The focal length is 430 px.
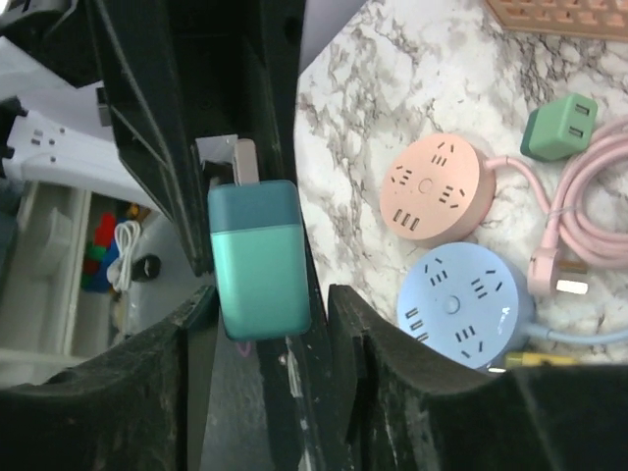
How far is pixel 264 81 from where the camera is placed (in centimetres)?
15.1

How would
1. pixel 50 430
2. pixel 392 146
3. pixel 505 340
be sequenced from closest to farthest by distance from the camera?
pixel 50 430
pixel 505 340
pixel 392 146

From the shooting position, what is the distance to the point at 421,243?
40.4 centimetres

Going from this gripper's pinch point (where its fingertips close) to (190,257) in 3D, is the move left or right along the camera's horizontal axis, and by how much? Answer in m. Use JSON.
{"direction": "left", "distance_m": 0.030}

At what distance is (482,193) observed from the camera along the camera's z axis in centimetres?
37.5

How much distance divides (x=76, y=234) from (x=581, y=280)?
98.25 inches

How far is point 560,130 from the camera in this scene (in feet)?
1.043

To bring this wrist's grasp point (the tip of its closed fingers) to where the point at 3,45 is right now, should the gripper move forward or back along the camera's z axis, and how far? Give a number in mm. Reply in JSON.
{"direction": "forward", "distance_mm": 109}

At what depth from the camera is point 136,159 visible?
177 mm

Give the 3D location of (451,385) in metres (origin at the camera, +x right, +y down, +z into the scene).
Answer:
(0.020, 0.022, 0.062)

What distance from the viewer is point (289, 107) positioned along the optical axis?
0.153 meters

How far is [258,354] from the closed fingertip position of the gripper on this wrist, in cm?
43.5

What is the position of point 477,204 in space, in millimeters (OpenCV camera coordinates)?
(141, -27, 375)

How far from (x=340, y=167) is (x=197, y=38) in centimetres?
40.0

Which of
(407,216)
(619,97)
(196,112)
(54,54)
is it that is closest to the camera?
(196,112)

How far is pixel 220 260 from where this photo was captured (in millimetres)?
118

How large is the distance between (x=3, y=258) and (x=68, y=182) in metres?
1.825

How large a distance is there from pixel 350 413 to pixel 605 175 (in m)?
0.318

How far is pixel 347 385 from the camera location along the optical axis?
109 mm

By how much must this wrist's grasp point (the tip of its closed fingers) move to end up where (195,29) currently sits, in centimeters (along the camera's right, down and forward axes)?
(-3.2, -9.8, 1.2)

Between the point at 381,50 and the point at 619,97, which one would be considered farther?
the point at 381,50

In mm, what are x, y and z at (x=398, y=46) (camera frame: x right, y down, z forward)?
(106, -237, 539)

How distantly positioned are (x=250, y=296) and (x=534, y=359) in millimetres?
262

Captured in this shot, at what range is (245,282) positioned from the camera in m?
0.119

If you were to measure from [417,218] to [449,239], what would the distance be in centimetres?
3.6

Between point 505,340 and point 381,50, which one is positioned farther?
point 381,50

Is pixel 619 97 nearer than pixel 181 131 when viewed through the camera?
No
